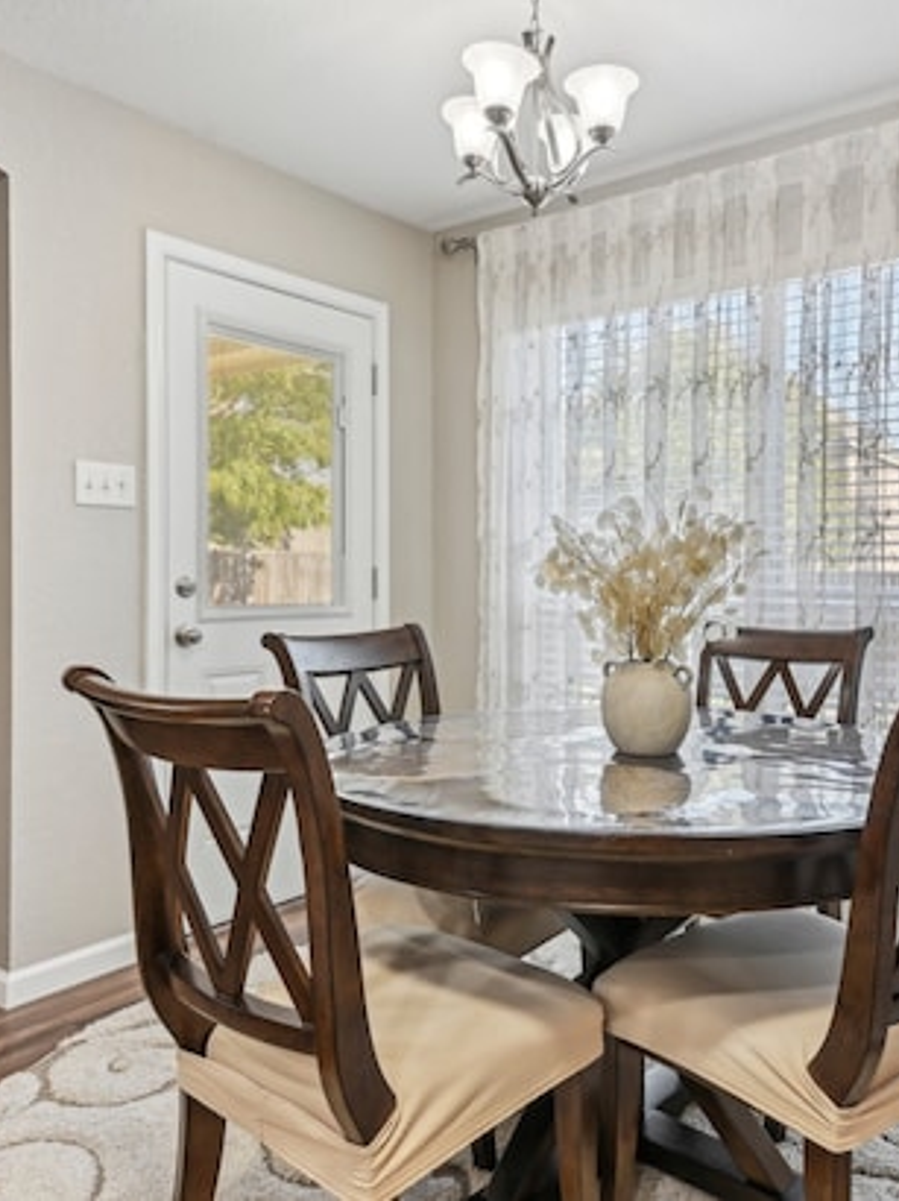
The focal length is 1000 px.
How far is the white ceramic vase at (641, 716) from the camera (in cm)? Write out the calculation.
Opposite edges: (647, 660), (647, 760)
Actual size ≈ 18.6 cm
Size in pixels = 760 - 660 = 100 px
Distance = focal length · actual size / size in pixels = 1000 · 18.6 / 100 = 186.0 cm
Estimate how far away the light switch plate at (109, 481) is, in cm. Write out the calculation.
Opposite edges: (74, 484), (137, 484)
Actual size ≈ 17.9 cm
Size in pixels = 137 - 74 = 63 px
Distance = focal length · actual size / size in pixels = 1000 · 17.9 / 63 = 284.1 cm
